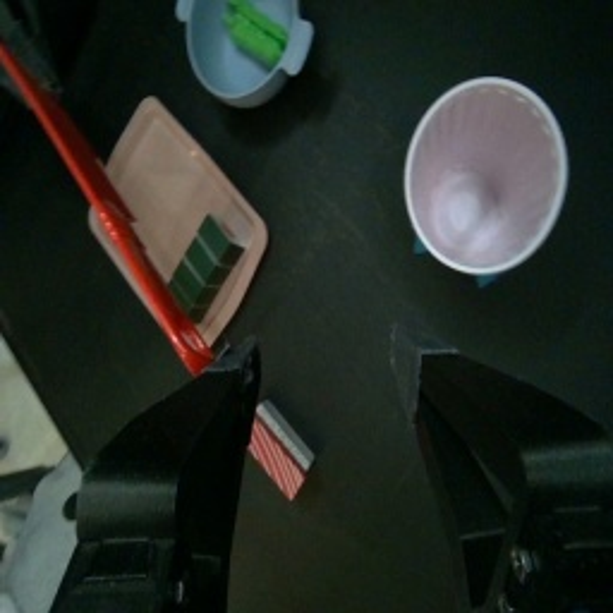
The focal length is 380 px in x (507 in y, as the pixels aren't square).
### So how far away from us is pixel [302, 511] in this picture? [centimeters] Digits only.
40.3

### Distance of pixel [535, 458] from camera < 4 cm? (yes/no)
No.

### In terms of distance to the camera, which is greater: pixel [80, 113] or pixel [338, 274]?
pixel [80, 113]

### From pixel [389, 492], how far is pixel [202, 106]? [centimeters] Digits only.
39.6

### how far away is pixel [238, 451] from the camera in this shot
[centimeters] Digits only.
11.7

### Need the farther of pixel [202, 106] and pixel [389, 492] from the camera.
pixel [202, 106]

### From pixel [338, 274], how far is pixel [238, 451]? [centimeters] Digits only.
29.5

